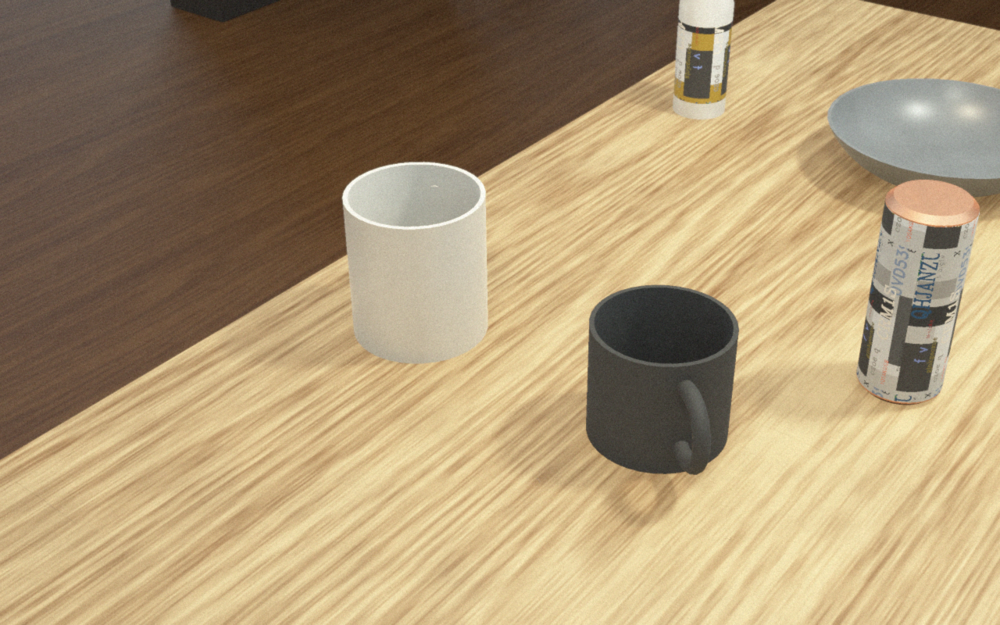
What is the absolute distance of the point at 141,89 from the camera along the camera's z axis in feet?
10.84

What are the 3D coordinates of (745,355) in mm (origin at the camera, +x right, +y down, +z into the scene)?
(162, 28, 869)

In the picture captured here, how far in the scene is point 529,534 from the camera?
0.73 m

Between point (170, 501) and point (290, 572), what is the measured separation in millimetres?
95

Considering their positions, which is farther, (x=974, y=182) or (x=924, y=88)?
(x=924, y=88)

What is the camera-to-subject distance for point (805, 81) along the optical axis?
124.7 cm

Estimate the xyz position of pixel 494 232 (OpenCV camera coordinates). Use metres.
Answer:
(-0.004, -0.061, 1.011)

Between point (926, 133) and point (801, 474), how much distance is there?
0.48 meters

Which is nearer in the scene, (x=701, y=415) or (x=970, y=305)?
(x=701, y=415)

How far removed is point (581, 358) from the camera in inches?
34.16

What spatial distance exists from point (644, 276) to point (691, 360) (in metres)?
0.15

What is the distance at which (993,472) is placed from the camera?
30.19 inches

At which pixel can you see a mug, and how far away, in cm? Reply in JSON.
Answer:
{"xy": [660, 396], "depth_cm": 73.9}

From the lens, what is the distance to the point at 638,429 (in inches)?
29.71

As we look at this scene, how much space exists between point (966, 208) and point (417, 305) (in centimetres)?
33.5

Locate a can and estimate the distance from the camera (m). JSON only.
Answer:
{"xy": [916, 290], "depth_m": 0.773}

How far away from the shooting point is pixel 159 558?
714mm

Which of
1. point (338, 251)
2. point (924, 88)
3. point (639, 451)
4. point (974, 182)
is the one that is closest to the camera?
point (639, 451)

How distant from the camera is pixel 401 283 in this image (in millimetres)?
832
